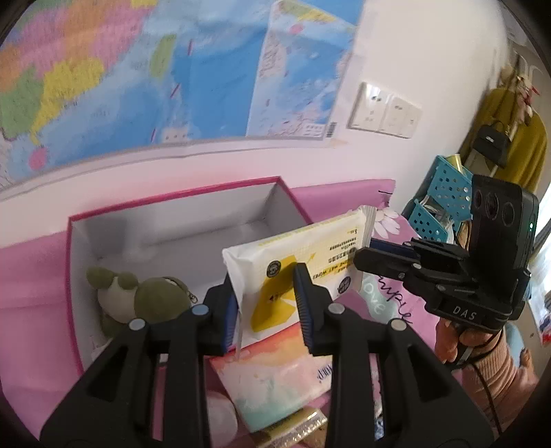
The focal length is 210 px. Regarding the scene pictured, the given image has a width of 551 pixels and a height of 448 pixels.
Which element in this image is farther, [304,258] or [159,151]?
[159,151]

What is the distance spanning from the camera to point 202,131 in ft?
0.74

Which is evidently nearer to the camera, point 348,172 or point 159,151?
point 159,151

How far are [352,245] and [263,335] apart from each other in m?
0.09

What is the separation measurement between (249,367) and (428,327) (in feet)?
1.10

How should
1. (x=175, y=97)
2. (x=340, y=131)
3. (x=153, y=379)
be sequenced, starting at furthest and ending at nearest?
1. (x=340, y=131)
2. (x=175, y=97)
3. (x=153, y=379)

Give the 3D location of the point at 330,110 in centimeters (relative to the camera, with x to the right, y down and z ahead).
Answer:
(9.4, -15.9, 27.9)

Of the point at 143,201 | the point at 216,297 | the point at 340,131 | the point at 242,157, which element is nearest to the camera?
the point at 216,297

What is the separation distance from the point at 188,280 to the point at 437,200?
0.89 m

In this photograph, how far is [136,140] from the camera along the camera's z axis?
0.19m

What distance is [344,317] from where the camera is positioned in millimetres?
70

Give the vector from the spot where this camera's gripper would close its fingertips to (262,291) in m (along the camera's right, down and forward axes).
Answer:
(-0.002, 0.005, -0.021)

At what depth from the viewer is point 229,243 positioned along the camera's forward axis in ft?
1.02

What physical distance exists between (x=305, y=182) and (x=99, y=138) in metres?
0.33

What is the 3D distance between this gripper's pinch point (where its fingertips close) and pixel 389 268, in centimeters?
8.8

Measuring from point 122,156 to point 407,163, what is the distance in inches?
26.00

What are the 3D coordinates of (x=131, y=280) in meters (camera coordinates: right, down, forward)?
(-0.141, 0.066, 0.181)

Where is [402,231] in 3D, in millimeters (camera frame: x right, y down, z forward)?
(323, 33, 431)

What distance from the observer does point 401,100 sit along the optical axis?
31.1 centimetres

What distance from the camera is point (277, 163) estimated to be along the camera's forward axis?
0.31m

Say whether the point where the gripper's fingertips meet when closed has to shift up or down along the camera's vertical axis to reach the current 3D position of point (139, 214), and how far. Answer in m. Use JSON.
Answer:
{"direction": "up", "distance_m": 0.038}

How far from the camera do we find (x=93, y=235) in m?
0.20

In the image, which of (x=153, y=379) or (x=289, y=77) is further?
(x=289, y=77)

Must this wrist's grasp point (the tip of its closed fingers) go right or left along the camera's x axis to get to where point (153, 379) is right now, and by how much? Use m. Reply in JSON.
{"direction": "left", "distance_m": 0.037}

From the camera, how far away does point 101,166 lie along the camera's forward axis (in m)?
0.19

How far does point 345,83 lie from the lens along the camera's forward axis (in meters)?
0.25

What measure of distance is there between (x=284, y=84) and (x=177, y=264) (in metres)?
0.27
